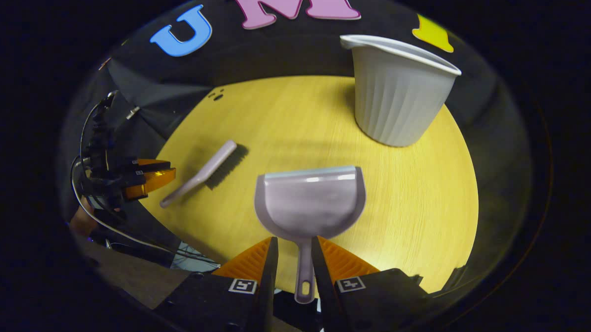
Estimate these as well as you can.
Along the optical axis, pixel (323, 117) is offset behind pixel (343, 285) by 11.6 inches.
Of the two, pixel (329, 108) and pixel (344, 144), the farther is pixel (329, 108).
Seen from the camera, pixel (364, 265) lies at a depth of 3.3 inches.
